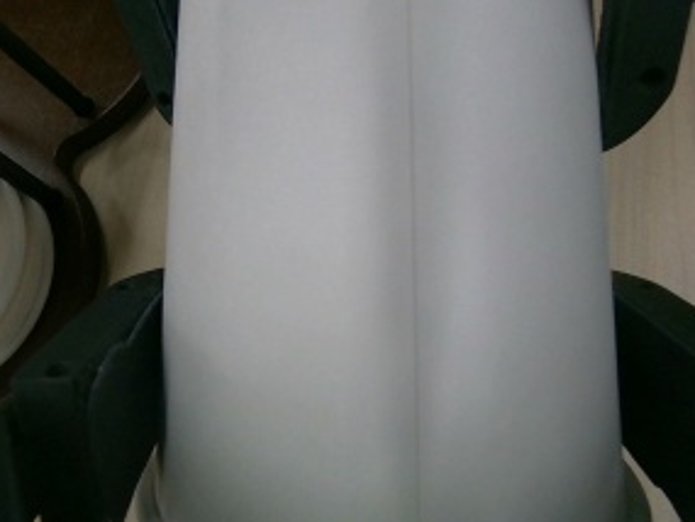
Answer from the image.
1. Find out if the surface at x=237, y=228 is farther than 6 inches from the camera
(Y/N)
N.
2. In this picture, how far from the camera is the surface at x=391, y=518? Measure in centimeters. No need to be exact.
Roughly 5 centimeters from the viewpoint.
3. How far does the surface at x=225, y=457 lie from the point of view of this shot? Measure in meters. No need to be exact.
Estimated at 0.06 meters.
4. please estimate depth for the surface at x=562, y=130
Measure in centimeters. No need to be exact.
I'd say 6 centimeters.
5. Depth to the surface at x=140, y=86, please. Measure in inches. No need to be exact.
I'd estimate 8 inches.
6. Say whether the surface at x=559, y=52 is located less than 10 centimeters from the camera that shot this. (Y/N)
Y.
